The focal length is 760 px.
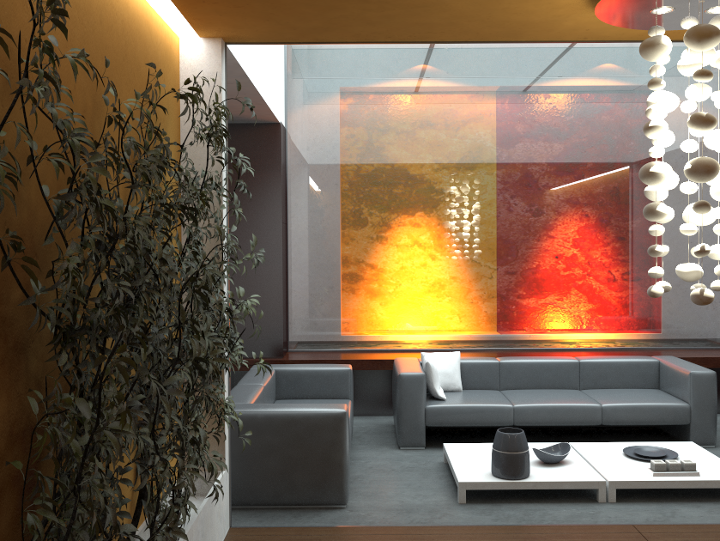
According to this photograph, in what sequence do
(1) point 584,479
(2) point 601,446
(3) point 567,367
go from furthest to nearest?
(3) point 567,367
(2) point 601,446
(1) point 584,479

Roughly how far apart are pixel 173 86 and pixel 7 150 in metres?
2.58

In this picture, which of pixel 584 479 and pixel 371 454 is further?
pixel 371 454

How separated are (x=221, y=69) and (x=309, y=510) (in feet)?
9.47

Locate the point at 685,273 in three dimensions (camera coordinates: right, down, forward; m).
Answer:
(1.56, 0.01, 3.64)

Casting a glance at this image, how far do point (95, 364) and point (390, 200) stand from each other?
6583 millimetres

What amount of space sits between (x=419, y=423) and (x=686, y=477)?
216 cm

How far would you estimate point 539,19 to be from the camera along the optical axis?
13.7ft

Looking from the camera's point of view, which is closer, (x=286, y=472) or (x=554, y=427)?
(x=286, y=472)

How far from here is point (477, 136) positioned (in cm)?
819

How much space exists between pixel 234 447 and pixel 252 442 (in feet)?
0.41

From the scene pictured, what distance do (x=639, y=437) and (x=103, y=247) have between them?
18.8 feet

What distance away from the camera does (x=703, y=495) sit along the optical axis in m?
5.31

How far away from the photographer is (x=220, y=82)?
454cm

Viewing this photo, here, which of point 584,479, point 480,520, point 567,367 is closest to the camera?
point 480,520

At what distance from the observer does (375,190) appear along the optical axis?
8.22m

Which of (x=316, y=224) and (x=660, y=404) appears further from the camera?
(x=316, y=224)

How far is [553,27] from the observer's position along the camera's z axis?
434cm

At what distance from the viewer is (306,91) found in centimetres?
819

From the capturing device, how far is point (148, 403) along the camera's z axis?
112 inches

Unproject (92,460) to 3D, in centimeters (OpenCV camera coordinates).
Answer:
(-65, 46, 186)

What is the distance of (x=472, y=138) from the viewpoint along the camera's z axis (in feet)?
26.9

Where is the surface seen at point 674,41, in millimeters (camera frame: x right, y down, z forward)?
(1933, -1404, 4636)
